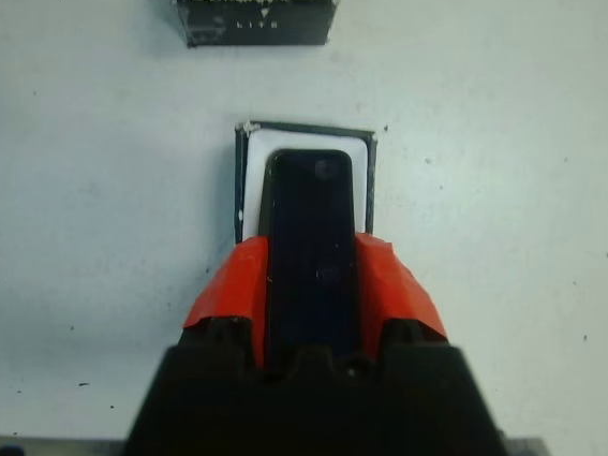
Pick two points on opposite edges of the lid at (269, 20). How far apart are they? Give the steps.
Actual size ≈ 5.2 cm
Edges: (180, 20), (332, 20)
Apparent size = 332 − 180 = 152 px
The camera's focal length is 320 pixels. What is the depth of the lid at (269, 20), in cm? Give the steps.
Depth = focal length × actual size ÷ apparent size = 320 × 5.2 ÷ 152 = 10.9 cm
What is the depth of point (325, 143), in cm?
11.1
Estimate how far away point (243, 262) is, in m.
0.094
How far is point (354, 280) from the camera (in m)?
0.104
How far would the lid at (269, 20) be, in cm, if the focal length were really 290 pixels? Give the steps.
Depth = focal length × actual size ÷ apparent size = 290 × 5.2 ÷ 152 = 9.9 cm
